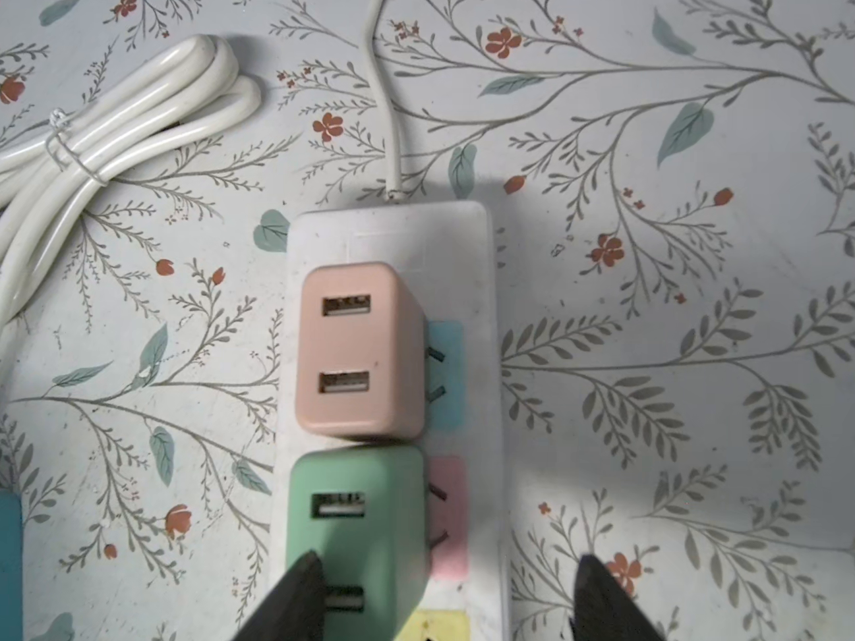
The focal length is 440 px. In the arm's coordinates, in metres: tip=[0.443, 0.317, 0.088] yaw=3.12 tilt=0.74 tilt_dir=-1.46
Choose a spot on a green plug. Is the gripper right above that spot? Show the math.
Green plug: at (355, 510)
Going straight down, the gripper lands at: (463, 539)
Gap right in the picture ≈ -0.020 m
Gap up in the picture ≈ 0.013 m
Picture right, in the arm's axes = (cos(yaw), sin(yaw)) = (cos(3.12), sin(3.12)) = (-1.000, 0.022)
Picture up, in the arm's axes = (-sin(yaw), cos(yaw)) = (-0.022, -1.000)
Move = gap right × picture right + gap up × picture up = -0.020 × (-1.000, 0.022) + 0.013 × (-0.022, -1.000) = (0.020, -0.013) m
Target = tip + move = (0.443, 0.317) + (0.020, -0.013) = (0.463, 0.304) m
Length of the move = √(0.020² + (-0.013)²) = 0.024 m
Lined up (within 0.02 m)? 0.024 ≥ 0.02, so no
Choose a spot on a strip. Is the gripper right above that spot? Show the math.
Strip: at (484, 248)
Going straight down, the gripper lands at: (463, 539)
Gap right in the picture ≈ 0.009 m
Gap up in the picture ≈ 0.089 m
Picture right, in the arm's axes = (cos(yaw), sin(yaw)) = (cos(3.12), sin(3.12)) = (-1.000, 0.022)
Picture up, in the arm's axes = (-sin(yaw), cos(yaw)) = (-0.022, -1.000)
Move = gap right × picture right + gap up × picture up = 0.009 × (-1.000, 0.022) + 0.089 × (-0.022, -1.000) = (-0.011, -0.089) m
Target = tip + move = (0.443, 0.317) + (-0.011, -0.089) = (0.432, 0.228) m
Length of the move = √((-0.011)² + (-0.089)²) = 0.090 m
Lined up (within 0.02 m)? 0.090 ≥ 0.02, so no
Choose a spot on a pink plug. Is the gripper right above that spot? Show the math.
Pink plug: at (355, 352)
Going straight down, the gripper lands at: (463, 539)
Gap right in the picture ≈ -0.021 m
Gap up in the picture ≈ 0.047 m
Picture right, in the arm's axes = (cos(yaw), sin(yaw)) = (cos(3.12), sin(3.12)) = (-1.000, 0.022)
Picture up, in the arm's axes = (-sin(yaw), cos(yaw)) = (-0.022, -1.000)
Move = gap right × picture right + gap up × picture up = -0.021 × (-1.000, 0.022) + 0.047 × (-0.022, -1.000) = (0.020, -0.047) m
Target = tip + move = (0.443, 0.317) + (0.020, -0.047) = (0.463, 0.270) m
Length of the move = √(0.020² + (-0.047)²) = 0.051 m
Lined up (within 0.02 m)? 0.051 ≥ 0.02, so no
